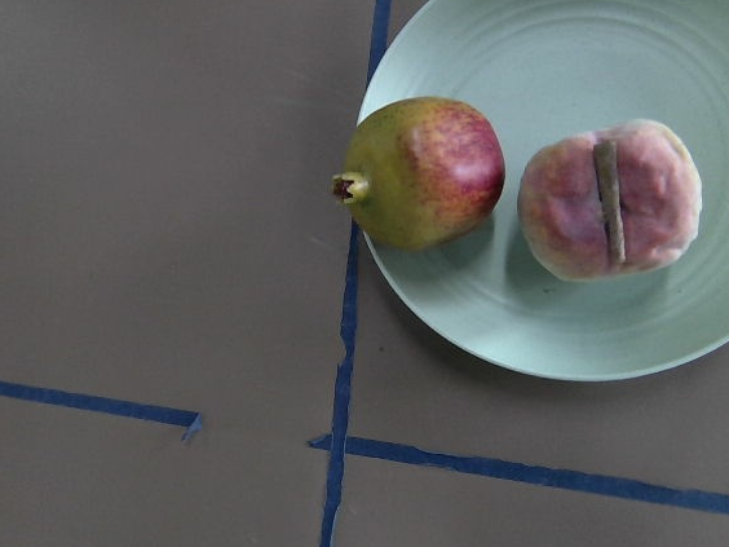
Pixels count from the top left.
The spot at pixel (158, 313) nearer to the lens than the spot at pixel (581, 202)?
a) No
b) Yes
a) No
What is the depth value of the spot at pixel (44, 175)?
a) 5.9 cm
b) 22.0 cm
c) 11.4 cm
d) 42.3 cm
d) 42.3 cm
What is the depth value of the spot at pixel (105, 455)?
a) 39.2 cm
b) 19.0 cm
a) 39.2 cm
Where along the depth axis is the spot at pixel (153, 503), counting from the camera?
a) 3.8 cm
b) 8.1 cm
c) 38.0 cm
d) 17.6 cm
c) 38.0 cm
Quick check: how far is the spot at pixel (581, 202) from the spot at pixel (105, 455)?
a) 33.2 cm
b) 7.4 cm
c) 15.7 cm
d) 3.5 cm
a) 33.2 cm
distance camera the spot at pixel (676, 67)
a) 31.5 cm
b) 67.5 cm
a) 31.5 cm
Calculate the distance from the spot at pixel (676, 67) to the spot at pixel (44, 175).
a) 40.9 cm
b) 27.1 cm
a) 40.9 cm
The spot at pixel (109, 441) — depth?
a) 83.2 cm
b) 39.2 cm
b) 39.2 cm
